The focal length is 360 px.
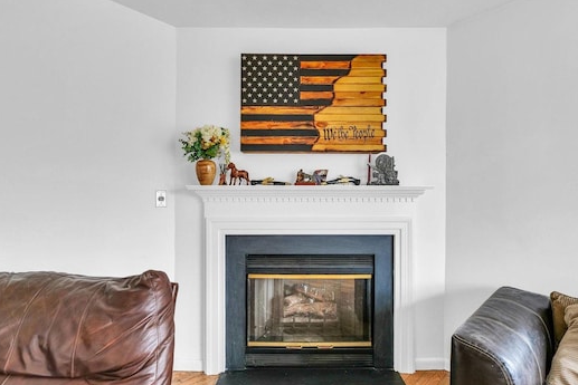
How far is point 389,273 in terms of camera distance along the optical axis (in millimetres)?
2548

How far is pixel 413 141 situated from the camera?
2593 millimetres

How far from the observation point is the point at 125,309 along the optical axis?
3.87 feet

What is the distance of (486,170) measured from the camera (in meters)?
2.36

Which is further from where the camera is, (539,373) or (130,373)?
(539,373)

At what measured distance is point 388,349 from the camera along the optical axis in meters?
2.52

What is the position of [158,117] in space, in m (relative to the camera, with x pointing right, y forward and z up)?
(-0.91, 2.55, 0.52)

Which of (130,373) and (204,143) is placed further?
(204,143)

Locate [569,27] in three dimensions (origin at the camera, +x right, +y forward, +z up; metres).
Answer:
(1.60, 2.01, 0.94)

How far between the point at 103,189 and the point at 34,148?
42cm

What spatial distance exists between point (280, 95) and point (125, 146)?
3.62 feet

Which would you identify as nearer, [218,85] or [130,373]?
[130,373]

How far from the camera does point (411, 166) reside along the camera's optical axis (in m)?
2.59

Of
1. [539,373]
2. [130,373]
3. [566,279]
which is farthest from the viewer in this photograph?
[566,279]

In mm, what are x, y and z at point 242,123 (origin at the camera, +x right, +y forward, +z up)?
(-334, 2591, 495)

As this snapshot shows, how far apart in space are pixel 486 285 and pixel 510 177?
2.38ft

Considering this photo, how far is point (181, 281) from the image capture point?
2.61 m

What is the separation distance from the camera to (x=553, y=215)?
6.72 ft

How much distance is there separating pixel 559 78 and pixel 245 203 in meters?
2.08

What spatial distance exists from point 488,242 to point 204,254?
6.42ft

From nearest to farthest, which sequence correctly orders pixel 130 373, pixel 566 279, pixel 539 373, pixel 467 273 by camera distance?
pixel 130 373 < pixel 539 373 < pixel 566 279 < pixel 467 273

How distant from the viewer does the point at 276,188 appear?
2.47m

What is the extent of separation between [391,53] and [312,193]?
1185mm
